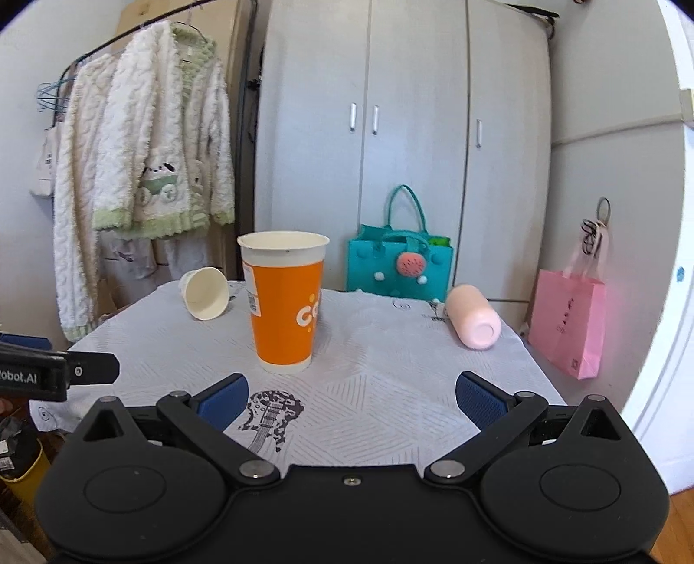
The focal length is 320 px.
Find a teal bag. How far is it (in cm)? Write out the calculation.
Location: (399, 265)
Edge pixels: (357, 235), (451, 248)
Span in pixels = √((451 − 357)² + (248 − 235)²) = 95 px
Physical span ≈ 26.7 cm
Distance = focal length × physical span / span in pixels = 320 × 26.7 / 95 = 89.9 cm
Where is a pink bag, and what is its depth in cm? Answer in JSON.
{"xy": [568, 323], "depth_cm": 75.1}
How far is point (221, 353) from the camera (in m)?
0.34
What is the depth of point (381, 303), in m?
0.53
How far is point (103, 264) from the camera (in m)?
1.21
